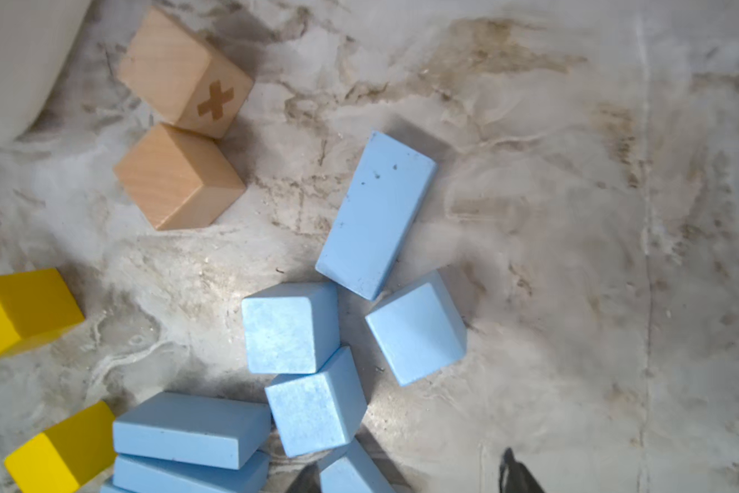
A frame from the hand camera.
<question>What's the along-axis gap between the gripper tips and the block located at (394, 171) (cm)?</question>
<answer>8.9 cm</answer>
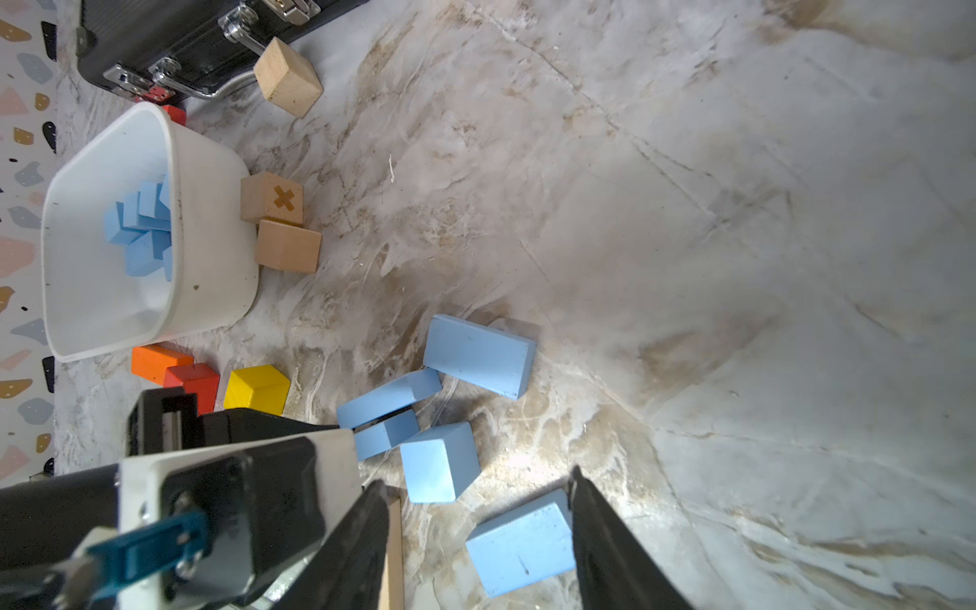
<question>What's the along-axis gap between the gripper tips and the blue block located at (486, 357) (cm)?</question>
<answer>8.9 cm</answer>
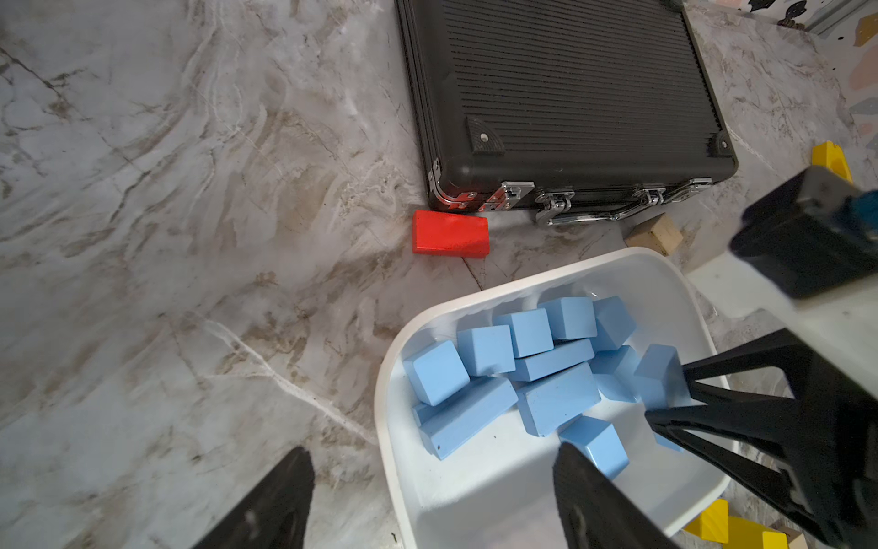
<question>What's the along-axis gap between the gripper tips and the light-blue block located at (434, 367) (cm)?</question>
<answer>9.0 cm</answer>
